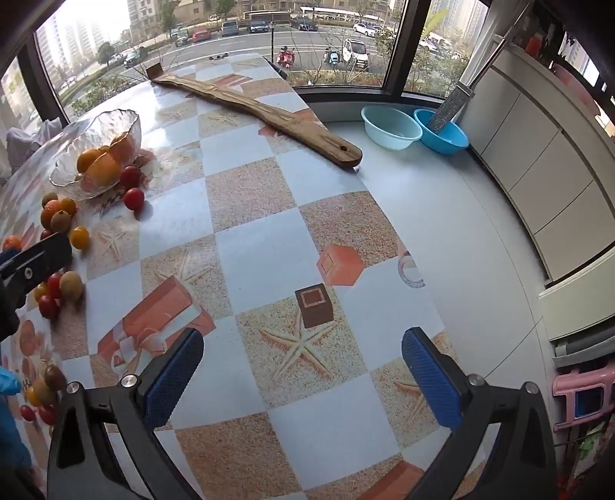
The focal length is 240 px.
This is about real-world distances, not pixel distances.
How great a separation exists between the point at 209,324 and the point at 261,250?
61 millimetres

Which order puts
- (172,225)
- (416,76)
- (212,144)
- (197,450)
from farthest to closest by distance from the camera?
1. (416,76)
2. (212,144)
3. (172,225)
4. (197,450)

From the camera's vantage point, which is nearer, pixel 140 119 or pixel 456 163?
pixel 140 119

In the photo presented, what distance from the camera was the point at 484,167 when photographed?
1.060m

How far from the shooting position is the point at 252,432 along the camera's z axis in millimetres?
112

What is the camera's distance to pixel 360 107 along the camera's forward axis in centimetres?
101.9

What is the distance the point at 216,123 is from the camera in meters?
0.224

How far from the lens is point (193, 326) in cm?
13.7

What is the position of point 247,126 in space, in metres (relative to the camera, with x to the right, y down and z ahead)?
(-0.058, -0.148, 0.221)

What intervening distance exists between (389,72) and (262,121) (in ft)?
4.022

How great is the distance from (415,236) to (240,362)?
2.887 feet

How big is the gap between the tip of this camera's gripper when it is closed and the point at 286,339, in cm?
1.6

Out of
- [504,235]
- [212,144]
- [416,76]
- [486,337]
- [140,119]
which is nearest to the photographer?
[212,144]

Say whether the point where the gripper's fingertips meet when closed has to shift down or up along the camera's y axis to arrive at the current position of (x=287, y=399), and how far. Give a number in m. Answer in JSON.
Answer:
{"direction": "down", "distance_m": 0.044}

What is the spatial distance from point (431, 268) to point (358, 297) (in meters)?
0.790

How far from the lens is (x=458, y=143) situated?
1053 millimetres

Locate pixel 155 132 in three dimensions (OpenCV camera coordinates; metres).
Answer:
(-0.184, -0.164, 0.223)

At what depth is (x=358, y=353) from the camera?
133 millimetres

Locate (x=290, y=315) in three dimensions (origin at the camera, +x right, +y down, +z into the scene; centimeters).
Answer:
(-0.7, 3.2, 14.3)

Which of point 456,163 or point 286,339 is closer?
point 286,339

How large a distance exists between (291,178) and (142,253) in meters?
0.136

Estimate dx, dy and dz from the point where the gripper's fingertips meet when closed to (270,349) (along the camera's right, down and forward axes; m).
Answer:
(-0.020, 0.015, 0.005)

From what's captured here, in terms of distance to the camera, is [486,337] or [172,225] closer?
[172,225]

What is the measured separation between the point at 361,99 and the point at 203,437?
1343 mm

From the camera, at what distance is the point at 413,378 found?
0.124 m

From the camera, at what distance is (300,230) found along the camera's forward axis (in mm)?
168

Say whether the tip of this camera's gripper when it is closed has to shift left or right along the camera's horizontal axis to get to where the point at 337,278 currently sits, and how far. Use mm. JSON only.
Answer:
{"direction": "right", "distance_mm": 22}
